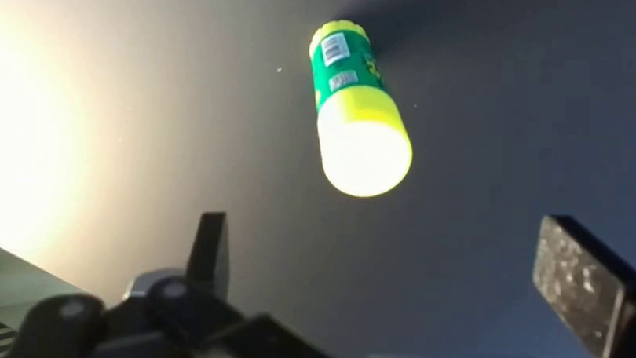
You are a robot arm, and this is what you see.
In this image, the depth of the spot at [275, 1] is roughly 28.2 cm.
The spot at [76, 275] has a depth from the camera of 36.4 cm.
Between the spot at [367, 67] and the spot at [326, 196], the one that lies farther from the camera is the spot at [326, 196].
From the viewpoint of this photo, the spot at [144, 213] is 34.2 cm away.
